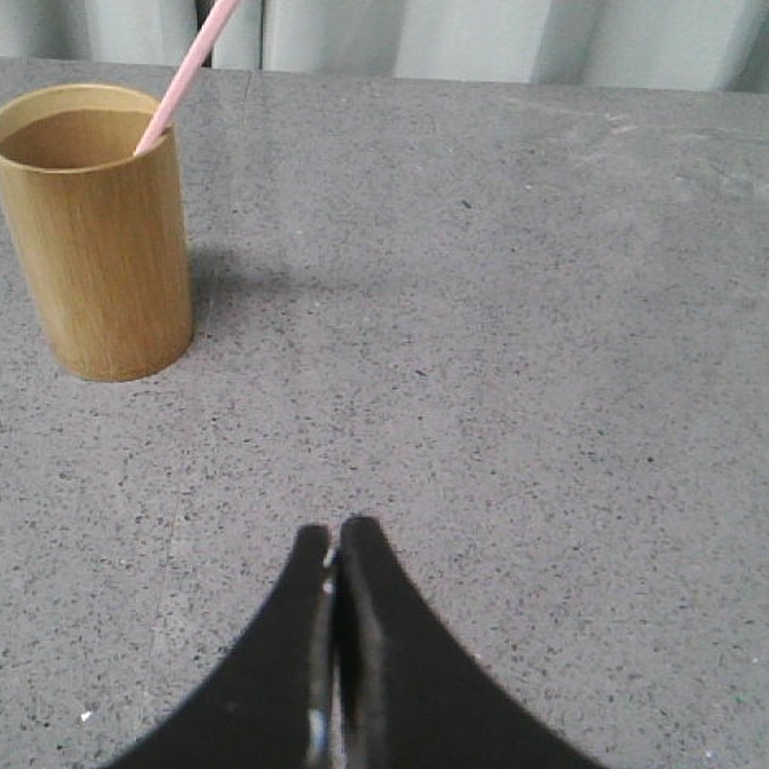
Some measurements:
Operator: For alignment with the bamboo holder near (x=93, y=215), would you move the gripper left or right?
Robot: Should be left.
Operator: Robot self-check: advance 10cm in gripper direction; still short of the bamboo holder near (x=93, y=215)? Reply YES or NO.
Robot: YES
